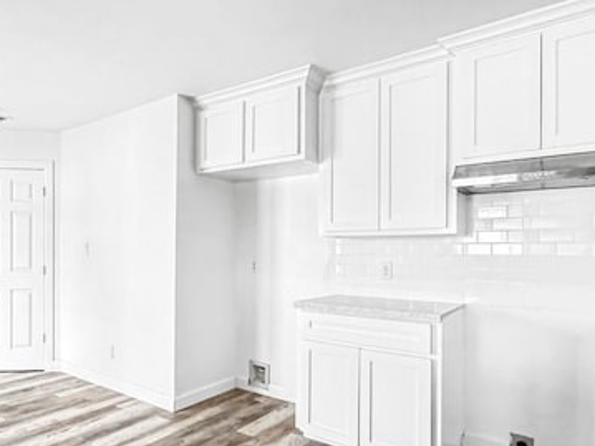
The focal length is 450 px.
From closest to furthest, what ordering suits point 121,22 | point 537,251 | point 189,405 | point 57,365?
point 121,22 < point 537,251 < point 189,405 < point 57,365

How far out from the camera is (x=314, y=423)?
3.02 meters

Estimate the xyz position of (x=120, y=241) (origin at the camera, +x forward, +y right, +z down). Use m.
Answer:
(3.94, -1.64, 0.17)

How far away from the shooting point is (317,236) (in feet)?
12.4

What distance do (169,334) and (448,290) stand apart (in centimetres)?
207

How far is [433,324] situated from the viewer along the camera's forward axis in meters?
2.68

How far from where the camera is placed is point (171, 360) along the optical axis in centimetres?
347

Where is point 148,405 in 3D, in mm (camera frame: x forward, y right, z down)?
(3518, -1248, 1521)

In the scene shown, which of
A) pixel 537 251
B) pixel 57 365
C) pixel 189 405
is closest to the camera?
pixel 537 251

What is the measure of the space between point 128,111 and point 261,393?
9.21 ft

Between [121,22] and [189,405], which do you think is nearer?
[121,22]

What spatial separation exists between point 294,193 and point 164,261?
123 centimetres

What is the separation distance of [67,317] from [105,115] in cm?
210

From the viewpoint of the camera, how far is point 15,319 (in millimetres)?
4255

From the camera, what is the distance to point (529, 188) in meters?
2.98

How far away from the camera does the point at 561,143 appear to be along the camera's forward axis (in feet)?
8.70

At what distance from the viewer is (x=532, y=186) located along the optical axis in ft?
9.58

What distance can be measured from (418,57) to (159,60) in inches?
65.0

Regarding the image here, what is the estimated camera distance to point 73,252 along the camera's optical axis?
434 centimetres

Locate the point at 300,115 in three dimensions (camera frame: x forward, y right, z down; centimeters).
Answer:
(330, -1, -75)

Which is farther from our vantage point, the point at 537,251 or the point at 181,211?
the point at 181,211

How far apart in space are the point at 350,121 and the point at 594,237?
1579mm

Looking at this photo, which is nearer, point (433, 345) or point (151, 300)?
point (433, 345)
